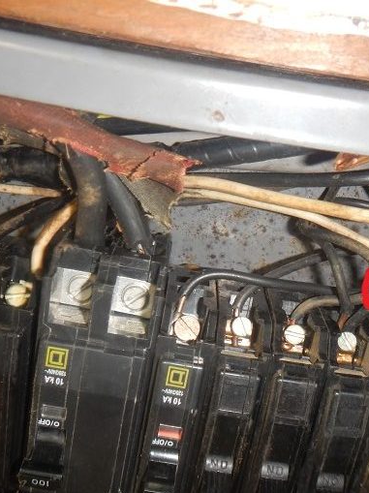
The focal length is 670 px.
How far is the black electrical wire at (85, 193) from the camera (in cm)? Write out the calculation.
Edges: (81, 153), (95, 250)
Physical span: about 3.4 cm
Span in the image = sqrt((95 - 81)^2 + (250 - 153)^2) = 98 px
Distance = focal length * physical span / span in the image = 670 * 3.4 / 98 = 23.2 cm
